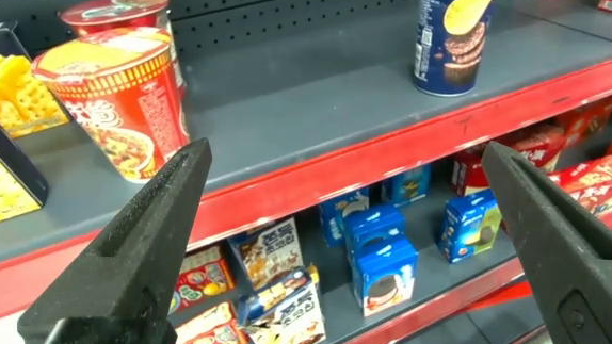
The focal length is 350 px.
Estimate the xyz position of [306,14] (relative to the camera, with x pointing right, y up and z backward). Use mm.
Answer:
(2, 230, -506)

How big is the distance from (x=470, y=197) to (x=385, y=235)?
17.4cm

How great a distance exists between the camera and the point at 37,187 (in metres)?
0.285

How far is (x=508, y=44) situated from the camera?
0.405m

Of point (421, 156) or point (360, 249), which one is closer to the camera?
point (421, 156)

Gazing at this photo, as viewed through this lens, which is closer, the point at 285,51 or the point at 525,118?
the point at 525,118

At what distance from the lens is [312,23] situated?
0.516m

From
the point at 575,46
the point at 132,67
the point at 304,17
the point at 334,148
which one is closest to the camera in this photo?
the point at 132,67

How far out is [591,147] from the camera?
827 mm

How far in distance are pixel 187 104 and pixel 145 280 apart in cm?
34.0

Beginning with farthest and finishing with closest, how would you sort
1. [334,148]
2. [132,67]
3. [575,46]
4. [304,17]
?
[304,17] > [575,46] > [334,148] > [132,67]

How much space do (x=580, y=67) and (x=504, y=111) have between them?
0.100 meters

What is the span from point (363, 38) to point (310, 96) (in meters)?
0.171

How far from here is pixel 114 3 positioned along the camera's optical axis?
0.349m

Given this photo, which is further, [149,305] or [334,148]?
[334,148]

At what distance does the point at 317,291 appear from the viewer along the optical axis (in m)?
0.510

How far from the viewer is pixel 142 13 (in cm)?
32.5

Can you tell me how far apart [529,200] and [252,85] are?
353mm

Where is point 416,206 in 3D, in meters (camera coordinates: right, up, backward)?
(0.237, -0.073, -0.733)

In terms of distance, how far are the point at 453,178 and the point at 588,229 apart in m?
0.717

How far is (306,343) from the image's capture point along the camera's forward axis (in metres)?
0.540

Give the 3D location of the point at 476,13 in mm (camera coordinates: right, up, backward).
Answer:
(152, 142, -301)

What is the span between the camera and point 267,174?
0.954 ft
